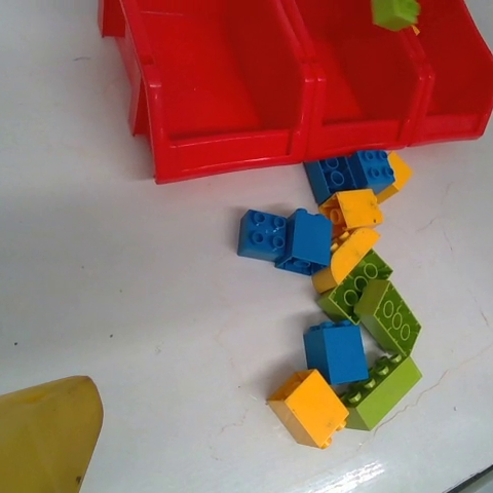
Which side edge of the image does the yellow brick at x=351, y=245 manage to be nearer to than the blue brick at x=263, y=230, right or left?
right
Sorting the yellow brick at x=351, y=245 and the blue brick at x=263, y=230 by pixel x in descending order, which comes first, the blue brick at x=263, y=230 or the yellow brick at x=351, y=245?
the yellow brick
